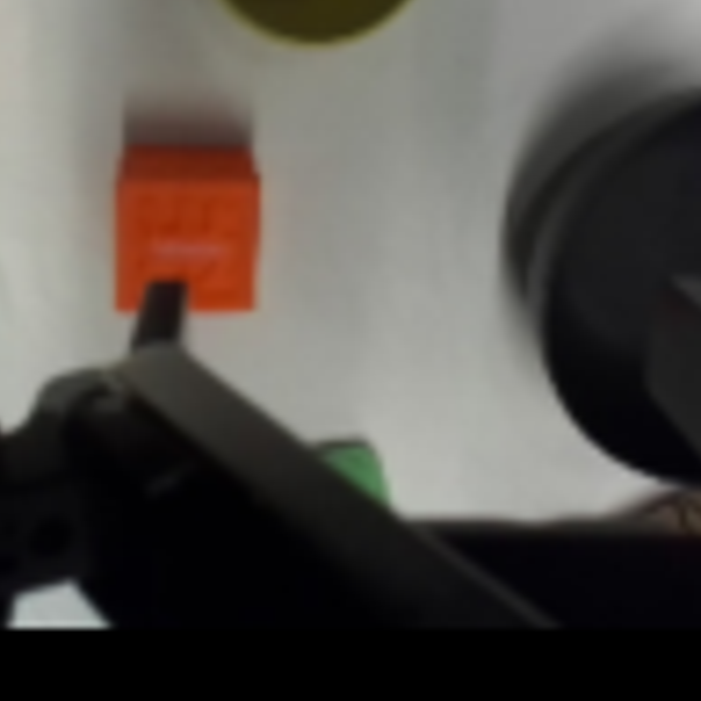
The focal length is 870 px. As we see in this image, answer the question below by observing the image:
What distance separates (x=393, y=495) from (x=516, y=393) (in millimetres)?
79

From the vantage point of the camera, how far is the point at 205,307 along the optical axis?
34.1 cm

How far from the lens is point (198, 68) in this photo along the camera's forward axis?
1.140 feet

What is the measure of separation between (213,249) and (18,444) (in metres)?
0.228

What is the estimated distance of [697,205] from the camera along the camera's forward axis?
415 millimetres

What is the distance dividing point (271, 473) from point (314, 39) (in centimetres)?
22.8

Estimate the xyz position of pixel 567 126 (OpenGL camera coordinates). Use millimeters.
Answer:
(96, 100, -390)

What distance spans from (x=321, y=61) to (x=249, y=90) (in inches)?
1.30

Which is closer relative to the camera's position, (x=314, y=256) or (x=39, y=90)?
(x=39, y=90)

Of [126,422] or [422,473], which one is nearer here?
[126,422]

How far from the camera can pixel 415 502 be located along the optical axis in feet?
1.533

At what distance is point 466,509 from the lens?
0.475 metres

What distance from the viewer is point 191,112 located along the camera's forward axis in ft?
1.165

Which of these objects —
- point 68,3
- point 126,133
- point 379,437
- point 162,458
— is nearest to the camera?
point 162,458

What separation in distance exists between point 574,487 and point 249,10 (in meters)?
0.300

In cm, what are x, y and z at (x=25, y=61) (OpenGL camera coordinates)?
(-13.3, 11.7, -33.3)

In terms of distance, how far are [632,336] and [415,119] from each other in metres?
0.148

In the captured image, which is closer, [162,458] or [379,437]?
[162,458]

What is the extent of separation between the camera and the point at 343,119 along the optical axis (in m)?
0.369

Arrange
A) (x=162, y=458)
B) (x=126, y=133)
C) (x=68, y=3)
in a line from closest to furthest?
(x=162, y=458) → (x=68, y=3) → (x=126, y=133)

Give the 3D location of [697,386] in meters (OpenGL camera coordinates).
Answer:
(0.053, -0.005, -0.146)

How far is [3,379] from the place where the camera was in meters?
0.395

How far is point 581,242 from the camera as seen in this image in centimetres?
41.1
